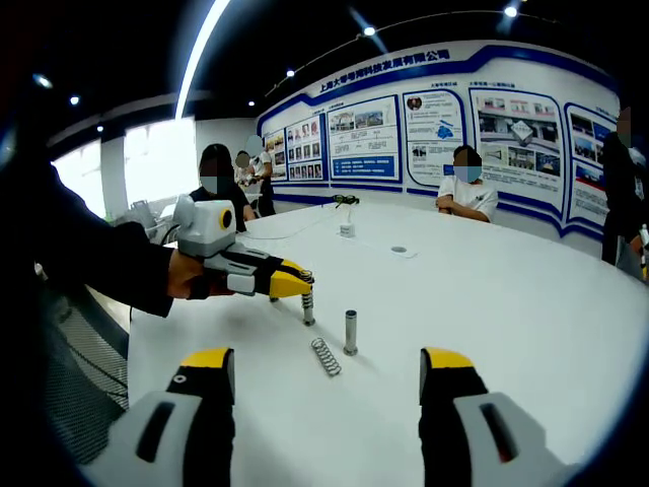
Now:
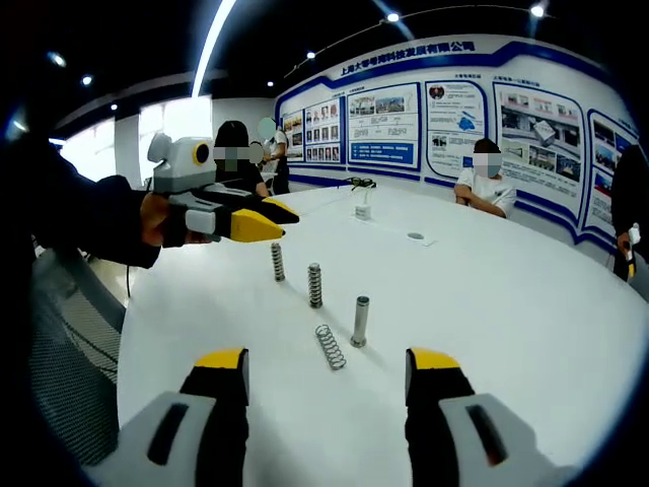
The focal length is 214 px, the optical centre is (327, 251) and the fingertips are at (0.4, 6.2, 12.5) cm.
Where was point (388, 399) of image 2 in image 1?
[384, 402]
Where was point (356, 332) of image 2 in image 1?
[347, 342]
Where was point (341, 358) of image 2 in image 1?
[336, 365]
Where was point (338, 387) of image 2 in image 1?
[335, 393]
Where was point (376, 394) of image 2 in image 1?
[372, 398]
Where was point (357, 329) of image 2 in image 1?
[348, 339]
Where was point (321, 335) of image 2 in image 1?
[317, 347]
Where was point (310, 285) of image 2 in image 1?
[303, 304]
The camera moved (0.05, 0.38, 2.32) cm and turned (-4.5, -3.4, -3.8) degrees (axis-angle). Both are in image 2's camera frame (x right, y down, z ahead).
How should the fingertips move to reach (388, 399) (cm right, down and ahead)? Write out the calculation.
Match in image 1: (384, 402)
Lens distortion: too large to triangulate
Depth by eye ≈ 14.2 cm
Right of the camera ≈ 5.1 cm
Down from the camera ≈ 12.4 cm
Offset = (right, down, depth) - fingertips = (5.1, 12.4, 14.2) - (0.4, 6.2, 12.5) = (4.7, 6.2, 1.7) cm
Is that point where the fingertips would close? no
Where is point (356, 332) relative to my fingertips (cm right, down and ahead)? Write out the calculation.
Match in image 1: (347, 342)
Lens distortion: small
With the camera's turn undone = (347, 342) rotated by (4.5, 3.4, 3.8) degrees = (354, 325)
Shift in y = 325 - 332 = -7 px, too small to triangulate
Depth by eye ≈ 19.5 cm
Right of the camera ≈ 2.8 cm
Down from the camera ≈ 7.9 cm
Offset = (right, down, depth) - fingertips = (2.8, 7.9, 19.5) - (0.4, 6.2, 12.5) = (2.4, 1.7, 7.0) cm
Is that point where the fingertips would close? no
